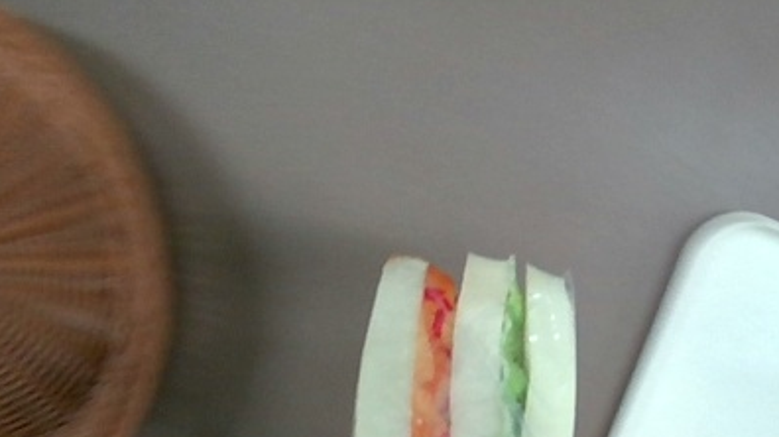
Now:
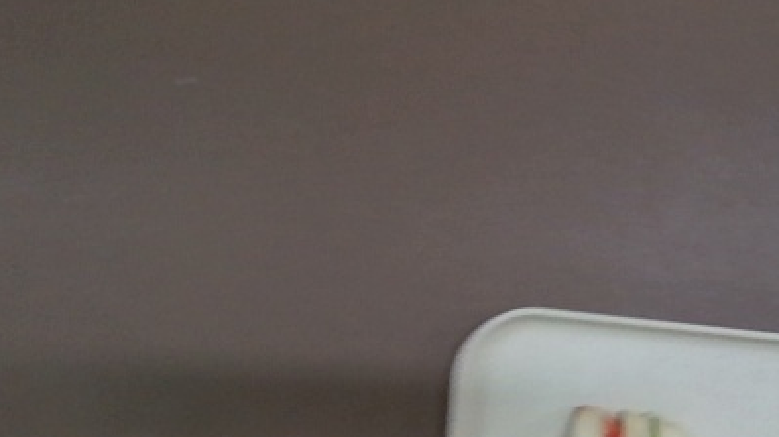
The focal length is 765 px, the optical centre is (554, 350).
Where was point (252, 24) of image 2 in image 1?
out of view
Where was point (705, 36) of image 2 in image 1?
out of view
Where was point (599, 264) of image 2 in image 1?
out of view
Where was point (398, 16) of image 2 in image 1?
out of view
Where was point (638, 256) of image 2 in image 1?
out of view
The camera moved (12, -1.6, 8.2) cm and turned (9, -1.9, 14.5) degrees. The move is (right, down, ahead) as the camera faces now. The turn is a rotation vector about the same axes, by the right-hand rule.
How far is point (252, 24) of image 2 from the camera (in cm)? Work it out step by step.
Match in image 1: out of view, so can't triangulate
Estimated depth ≈ 34.7 cm
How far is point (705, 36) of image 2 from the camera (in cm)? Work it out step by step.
Match in image 1: out of view, so can't triangulate
Estimated depth ≈ 35.0 cm
